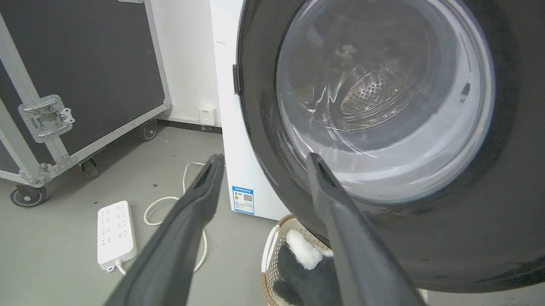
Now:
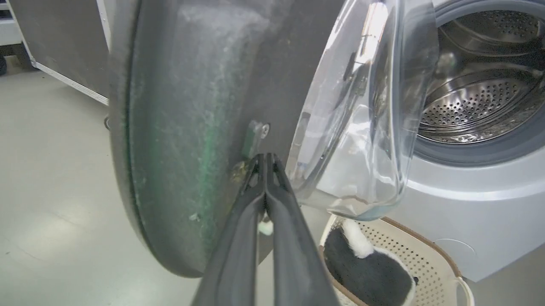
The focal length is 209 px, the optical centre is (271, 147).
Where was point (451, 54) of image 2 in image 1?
[333, 49]
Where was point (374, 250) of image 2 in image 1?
[323, 256]
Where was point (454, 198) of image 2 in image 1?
[381, 180]
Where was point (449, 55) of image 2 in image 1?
[331, 50]
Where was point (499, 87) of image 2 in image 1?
[383, 69]
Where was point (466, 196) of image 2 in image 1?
[391, 176]
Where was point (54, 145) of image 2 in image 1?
out of view
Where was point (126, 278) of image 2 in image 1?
out of view
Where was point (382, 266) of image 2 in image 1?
[332, 271]
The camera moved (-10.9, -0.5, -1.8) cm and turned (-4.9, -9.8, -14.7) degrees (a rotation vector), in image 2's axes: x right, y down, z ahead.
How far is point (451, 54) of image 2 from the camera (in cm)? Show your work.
Match in image 1: (333, 49)
Lens distortion: too large to triangulate
Depth by eye ≈ 39.1 cm
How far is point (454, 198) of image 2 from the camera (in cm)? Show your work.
Match in image 1: (381, 180)
Lens distortion: too large to triangulate
Depth by eye ≈ 46.7 cm
